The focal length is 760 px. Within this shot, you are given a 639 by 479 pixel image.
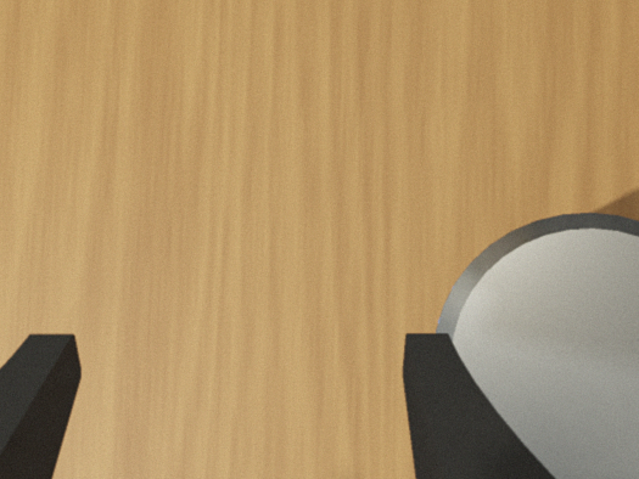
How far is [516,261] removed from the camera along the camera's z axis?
16.5 centimetres

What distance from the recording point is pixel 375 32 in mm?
302

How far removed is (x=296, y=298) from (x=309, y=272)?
0.037 feet

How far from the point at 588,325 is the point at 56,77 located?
25.2 centimetres

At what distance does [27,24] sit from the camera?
0.330 m

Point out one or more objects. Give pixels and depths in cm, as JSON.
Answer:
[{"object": "can", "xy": [593, 354], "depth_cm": 16.0}]

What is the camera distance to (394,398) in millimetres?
287

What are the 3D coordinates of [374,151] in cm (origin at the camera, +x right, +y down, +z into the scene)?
(2.1, -3.4, 29.7)

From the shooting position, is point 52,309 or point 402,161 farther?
point 52,309

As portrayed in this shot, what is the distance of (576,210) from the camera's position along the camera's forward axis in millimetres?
281

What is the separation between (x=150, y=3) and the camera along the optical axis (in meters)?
0.321

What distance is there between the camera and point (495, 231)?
28.6 centimetres

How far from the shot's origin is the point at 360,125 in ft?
0.981

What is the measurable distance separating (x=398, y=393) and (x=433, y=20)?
0.145 meters

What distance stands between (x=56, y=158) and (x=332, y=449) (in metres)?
0.166

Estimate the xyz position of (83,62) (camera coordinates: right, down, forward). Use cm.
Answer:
(-10.0, -7.5, 32.4)
